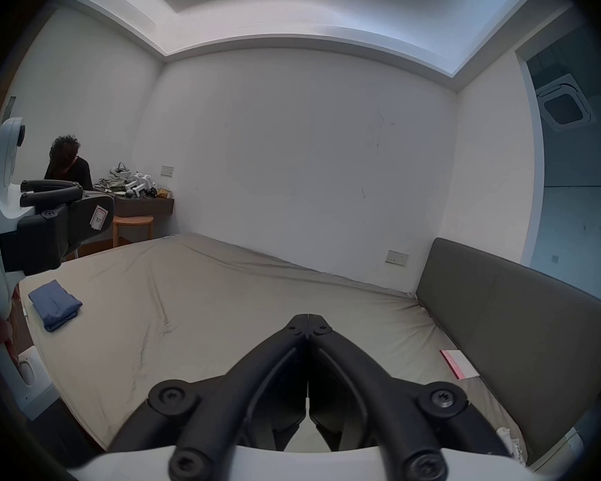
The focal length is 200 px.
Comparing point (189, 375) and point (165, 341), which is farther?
point (165, 341)

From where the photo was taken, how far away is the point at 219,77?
4.415 ft

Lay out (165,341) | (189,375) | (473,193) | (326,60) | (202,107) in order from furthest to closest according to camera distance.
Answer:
(202,107)
(326,60)
(473,193)
(165,341)
(189,375)

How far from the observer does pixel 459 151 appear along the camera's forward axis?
3.605 ft

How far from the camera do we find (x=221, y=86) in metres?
1.360

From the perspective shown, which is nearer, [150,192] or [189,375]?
[189,375]

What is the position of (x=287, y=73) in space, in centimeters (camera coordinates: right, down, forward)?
(-12.8, -140.6, 126.4)

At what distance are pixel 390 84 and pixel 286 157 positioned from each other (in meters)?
1.089

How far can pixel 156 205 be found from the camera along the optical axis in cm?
139.3

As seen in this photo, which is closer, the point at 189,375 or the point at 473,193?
the point at 189,375

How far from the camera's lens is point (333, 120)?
1.291 meters

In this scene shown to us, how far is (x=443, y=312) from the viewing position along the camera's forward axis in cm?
92.7

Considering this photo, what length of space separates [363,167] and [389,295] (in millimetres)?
954

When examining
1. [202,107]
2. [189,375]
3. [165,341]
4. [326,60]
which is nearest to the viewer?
[189,375]

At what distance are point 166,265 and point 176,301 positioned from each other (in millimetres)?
338

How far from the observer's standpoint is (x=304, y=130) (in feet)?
4.389

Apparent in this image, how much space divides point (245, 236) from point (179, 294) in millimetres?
854

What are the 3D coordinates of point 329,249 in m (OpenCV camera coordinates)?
(0.217, 0.069, 1.458)

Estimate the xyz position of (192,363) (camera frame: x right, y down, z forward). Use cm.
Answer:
(-31.5, 35.5, 44.5)

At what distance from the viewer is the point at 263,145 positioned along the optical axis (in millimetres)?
1402

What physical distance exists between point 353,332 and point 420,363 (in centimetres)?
33.4

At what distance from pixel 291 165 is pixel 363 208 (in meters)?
0.623

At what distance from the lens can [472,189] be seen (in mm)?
940
